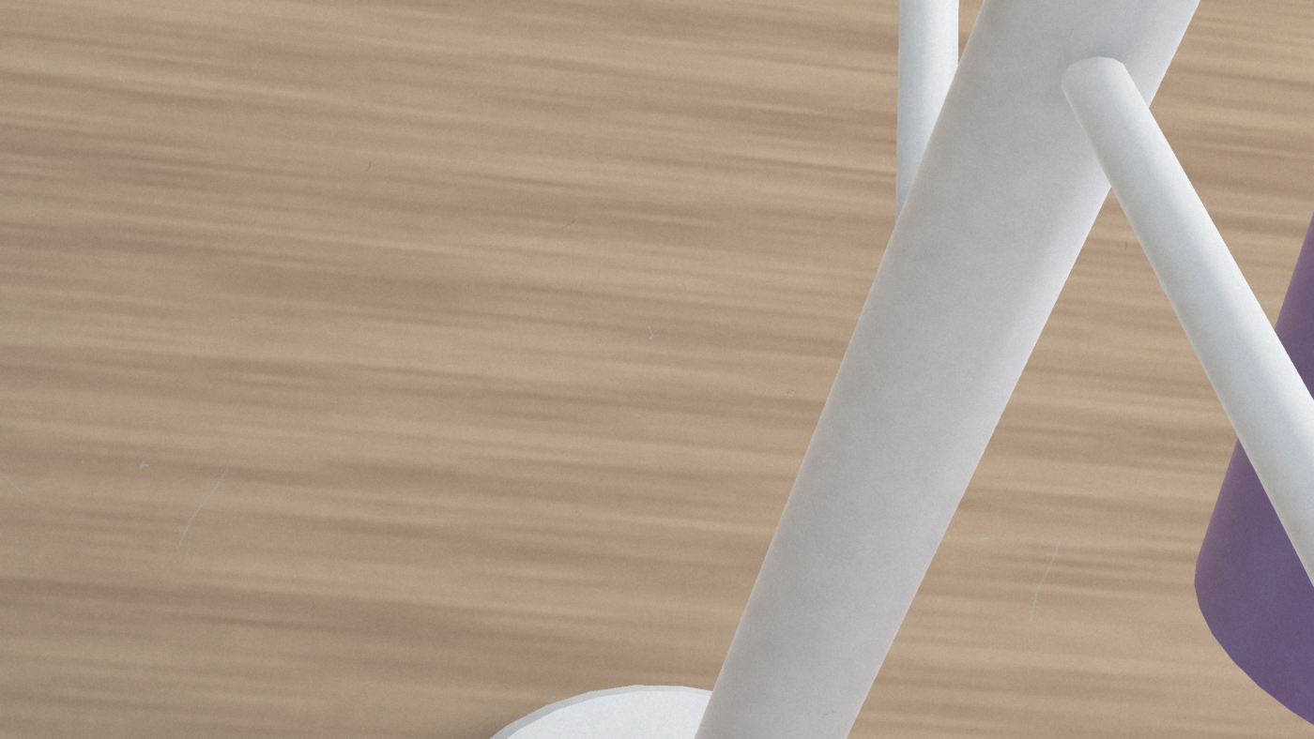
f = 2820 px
**Range to the point at (860, 617)?
Options: 79.5 cm | 39.9 cm**
39.9 cm

**Estimate the distance between the camera and the point at (282, 17).
Options: 276.6 cm | 132.6 cm | 63.5 cm | 577.3 cm**
63.5 cm

**At what distance from the camera does the point at (755, 642) appear?
Options: 10.1 cm | 41.6 cm | 26.0 cm | 16.2 cm**
41.6 cm

**Depth reading at the point at (793, 656)?
Options: 28.5 cm | 41.0 cm | 84.6 cm | 58.9 cm**
41.0 cm

**The point at (257, 379) vs the point at (843, 371): is the first one nearer the camera?
Options: Yes | No**
No

**What is the direct line distance between the point at (755, 642) and the point at (843, 371)?
Options: 4.1 cm | 6.2 cm | 2.7 cm**
6.2 cm

